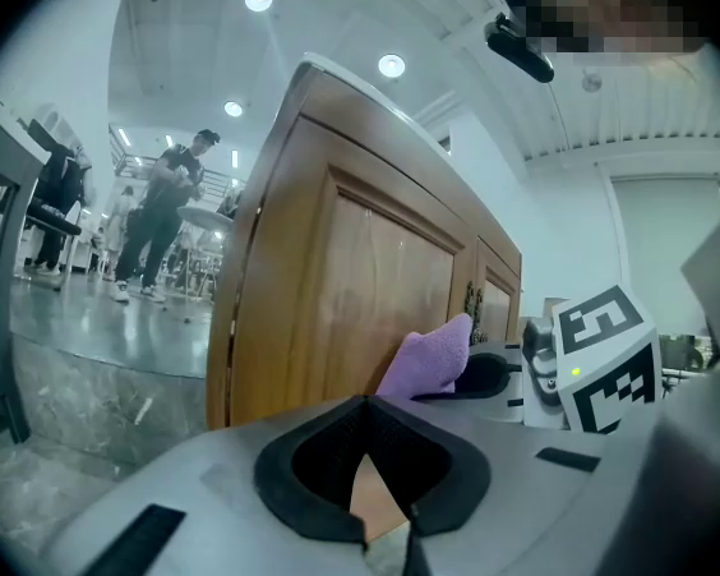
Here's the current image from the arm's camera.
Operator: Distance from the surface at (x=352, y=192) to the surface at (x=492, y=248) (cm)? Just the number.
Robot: 27.9
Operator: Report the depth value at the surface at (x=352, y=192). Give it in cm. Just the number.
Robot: 15.3
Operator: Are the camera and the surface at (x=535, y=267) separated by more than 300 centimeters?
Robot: no
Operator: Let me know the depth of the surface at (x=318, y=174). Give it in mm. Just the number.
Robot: 132
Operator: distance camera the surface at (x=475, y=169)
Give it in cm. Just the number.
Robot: 264.0
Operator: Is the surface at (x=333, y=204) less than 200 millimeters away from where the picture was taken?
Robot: yes
